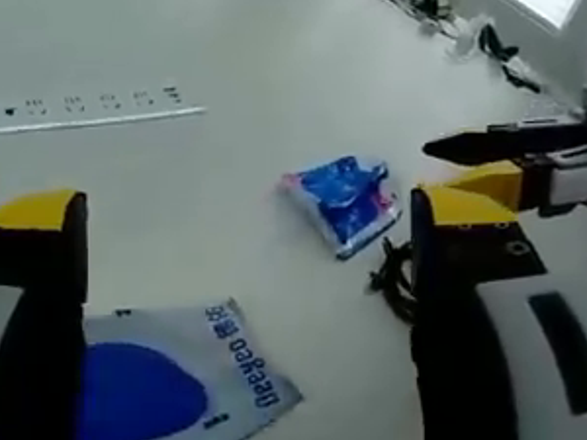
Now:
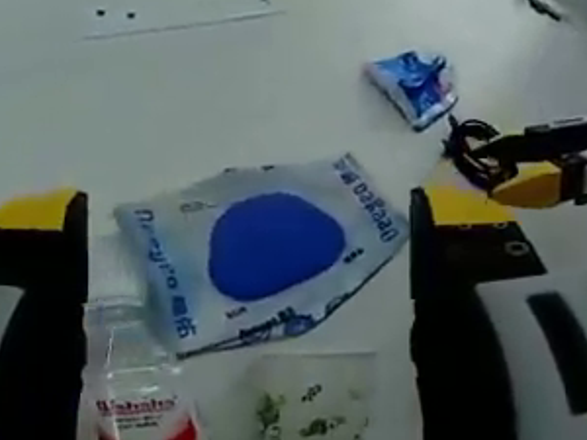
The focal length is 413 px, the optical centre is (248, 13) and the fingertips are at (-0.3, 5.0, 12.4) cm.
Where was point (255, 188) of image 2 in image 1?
[105, 335]
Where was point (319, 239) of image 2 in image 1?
[177, 398]
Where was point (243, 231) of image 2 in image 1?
[94, 378]
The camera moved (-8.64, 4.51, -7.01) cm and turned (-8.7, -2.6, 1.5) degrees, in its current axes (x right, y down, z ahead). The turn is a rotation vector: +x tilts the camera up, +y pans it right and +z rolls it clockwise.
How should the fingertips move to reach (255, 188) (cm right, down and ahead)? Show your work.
Same point in image 1: (105, 335)
Lens distortion: too large to triangulate
Depth ≈ 29.6 cm
Right of the camera ≈ 0.5 cm
Down from the camera ≈ 13.4 cm
From the fingertips = (right, down, depth) - fingertips = (0.5, 13.4, 29.6) - (-0.3, 5.0, 12.4) = (0.8, 8.4, 17.2) cm
Is that point where the fingertips would close? no
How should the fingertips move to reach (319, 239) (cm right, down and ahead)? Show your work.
Same point in image 1: (177, 398)
Lens distortion: too large to triangulate
Depth ≈ 27.5 cm
Right of the camera ≈ 5.4 cm
Down from the camera ≈ 17.1 cm
From the fingertips = (right, down, depth) - fingertips = (5.4, 17.1, 27.5) - (-0.3, 5.0, 12.4) = (5.7, 12.1, 15.1) cm
Is that point where the fingertips would close? no
